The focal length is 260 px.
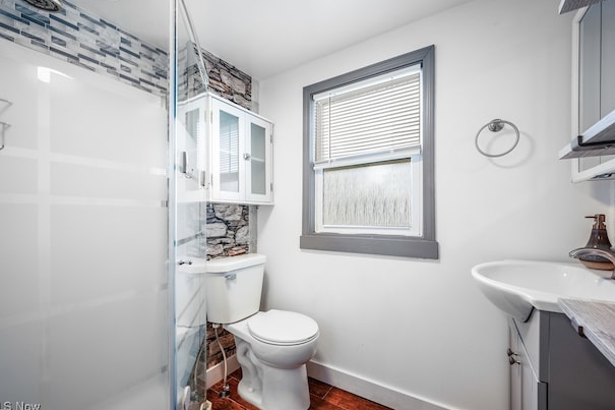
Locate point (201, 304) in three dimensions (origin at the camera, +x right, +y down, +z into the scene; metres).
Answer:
(-0.58, 0.55, 1.43)

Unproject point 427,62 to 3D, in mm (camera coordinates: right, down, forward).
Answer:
(675, -802, 1430)

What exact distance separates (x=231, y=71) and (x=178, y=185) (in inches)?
50.3

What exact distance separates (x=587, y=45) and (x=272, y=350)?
6.49 ft

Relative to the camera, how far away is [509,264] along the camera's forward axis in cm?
111

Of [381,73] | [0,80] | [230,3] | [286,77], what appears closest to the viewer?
[0,80]

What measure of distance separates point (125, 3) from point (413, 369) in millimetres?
2472

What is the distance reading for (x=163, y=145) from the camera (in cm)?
148

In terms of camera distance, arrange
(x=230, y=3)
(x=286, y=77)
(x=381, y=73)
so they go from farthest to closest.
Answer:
(x=286, y=77) → (x=381, y=73) → (x=230, y=3)

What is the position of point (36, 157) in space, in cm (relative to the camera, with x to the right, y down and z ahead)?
(-112, -20, 106)

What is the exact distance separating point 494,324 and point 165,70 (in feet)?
7.16

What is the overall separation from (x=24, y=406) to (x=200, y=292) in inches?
29.1

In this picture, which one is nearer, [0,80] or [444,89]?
[0,80]

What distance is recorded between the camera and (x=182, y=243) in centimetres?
109

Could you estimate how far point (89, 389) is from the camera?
3.96ft

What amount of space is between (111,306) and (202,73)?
4.47ft

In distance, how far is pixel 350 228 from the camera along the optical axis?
1758 millimetres

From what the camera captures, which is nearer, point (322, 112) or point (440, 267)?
point (440, 267)

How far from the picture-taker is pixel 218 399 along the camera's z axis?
5.18 ft

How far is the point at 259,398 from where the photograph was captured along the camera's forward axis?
5.01 feet

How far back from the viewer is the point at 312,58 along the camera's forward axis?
183 cm

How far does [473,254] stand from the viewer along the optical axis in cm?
130

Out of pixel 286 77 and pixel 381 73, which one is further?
pixel 286 77
